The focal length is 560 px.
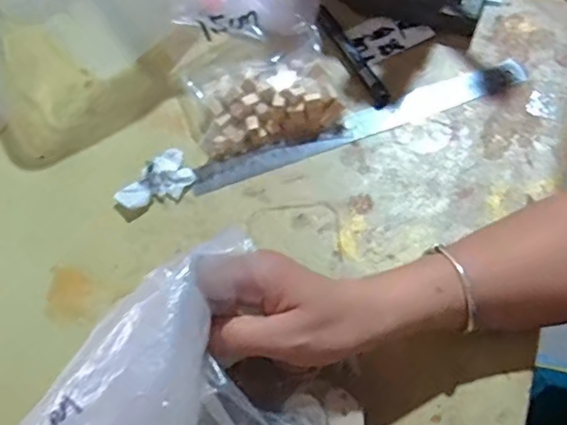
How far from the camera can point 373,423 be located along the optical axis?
399 millimetres

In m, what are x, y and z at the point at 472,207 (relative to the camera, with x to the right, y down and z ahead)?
(0.162, -0.005, 0.474)

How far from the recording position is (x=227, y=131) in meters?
0.519

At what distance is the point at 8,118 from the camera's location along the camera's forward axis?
0.574m

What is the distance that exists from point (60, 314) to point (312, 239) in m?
0.218

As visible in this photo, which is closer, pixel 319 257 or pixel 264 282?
pixel 264 282

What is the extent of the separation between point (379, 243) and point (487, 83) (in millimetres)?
197

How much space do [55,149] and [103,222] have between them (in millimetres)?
105

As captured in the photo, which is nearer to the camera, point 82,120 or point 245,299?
point 245,299

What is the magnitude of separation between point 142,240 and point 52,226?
0.296ft

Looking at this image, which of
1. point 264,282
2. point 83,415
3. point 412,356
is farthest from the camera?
point 412,356

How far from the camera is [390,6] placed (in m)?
0.572

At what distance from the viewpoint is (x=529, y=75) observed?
1.719ft

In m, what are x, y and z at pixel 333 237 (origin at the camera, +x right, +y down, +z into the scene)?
(0.043, 0.022, 0.474)

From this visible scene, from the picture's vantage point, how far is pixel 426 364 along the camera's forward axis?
410mm

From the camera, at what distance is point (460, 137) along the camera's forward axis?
1.663 feet

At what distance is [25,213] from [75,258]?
0.073 m

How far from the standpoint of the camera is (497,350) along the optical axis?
1.344 feet

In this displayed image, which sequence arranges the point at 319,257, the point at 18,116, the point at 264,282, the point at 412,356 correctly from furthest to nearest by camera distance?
the point at 18,116 > the point at 319,257 > the point at 412,356 > the point at 264,282

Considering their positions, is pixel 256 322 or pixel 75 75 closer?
pixel 256 322

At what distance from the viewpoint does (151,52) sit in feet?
1.929

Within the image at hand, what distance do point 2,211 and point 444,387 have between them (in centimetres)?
41.7

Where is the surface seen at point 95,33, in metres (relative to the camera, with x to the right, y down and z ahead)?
(-0.201, -0.192, 0.605)
